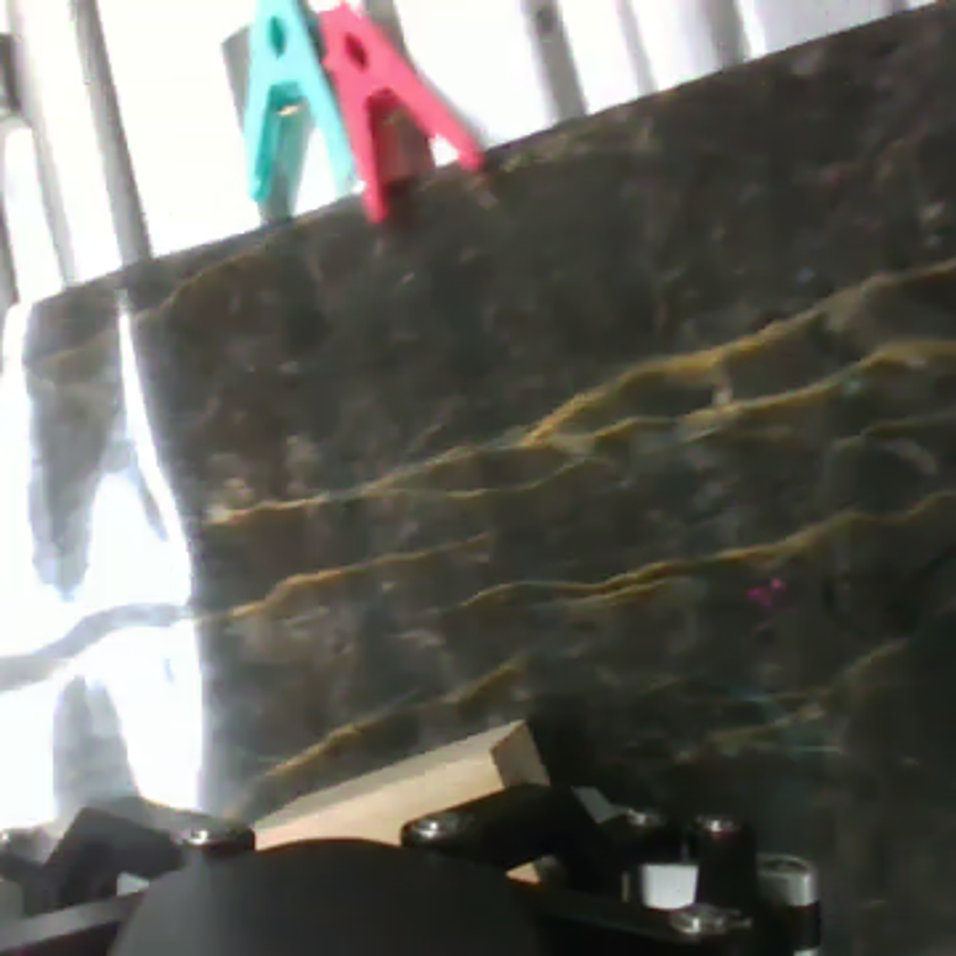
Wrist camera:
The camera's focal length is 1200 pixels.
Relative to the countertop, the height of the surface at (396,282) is 0.0 cm.
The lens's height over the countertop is 29.4 cm.
